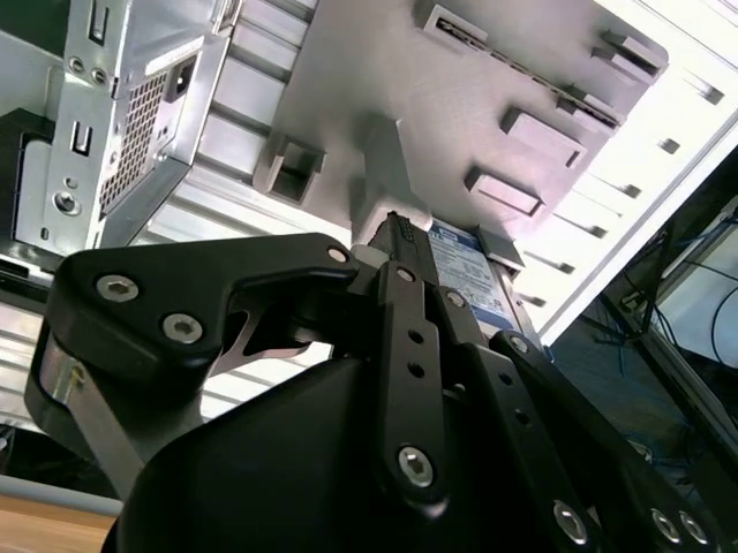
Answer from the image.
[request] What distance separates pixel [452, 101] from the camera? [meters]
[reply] 0.305 meters
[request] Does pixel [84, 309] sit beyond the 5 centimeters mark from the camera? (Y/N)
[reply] Y
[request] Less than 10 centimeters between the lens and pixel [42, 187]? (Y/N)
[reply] N
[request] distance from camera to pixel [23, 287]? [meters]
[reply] 0.184 meters
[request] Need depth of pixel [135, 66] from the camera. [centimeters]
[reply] 14.7 centimeters
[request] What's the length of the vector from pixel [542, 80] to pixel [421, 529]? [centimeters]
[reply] 29.8 centimeters
